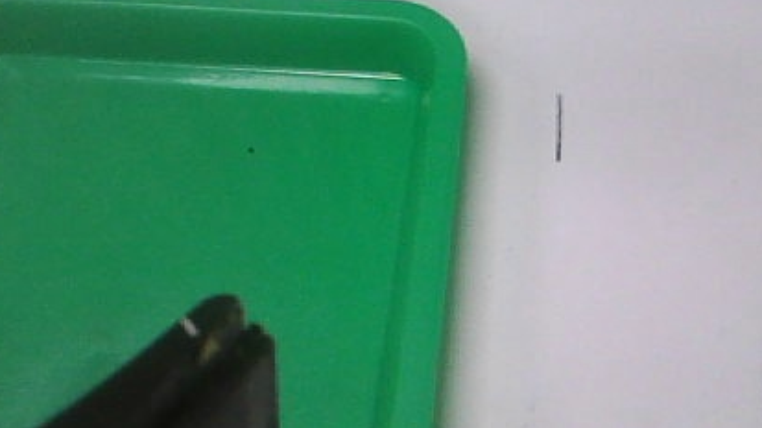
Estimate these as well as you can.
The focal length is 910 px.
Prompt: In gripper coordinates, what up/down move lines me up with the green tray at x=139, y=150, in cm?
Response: The gripper should go 8.7 cm down.

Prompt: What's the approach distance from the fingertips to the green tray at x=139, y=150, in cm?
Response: The green tray at x=139, y=150: 26.8 cm.

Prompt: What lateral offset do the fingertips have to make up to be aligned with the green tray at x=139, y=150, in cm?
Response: Maybe 16.3 cm left.

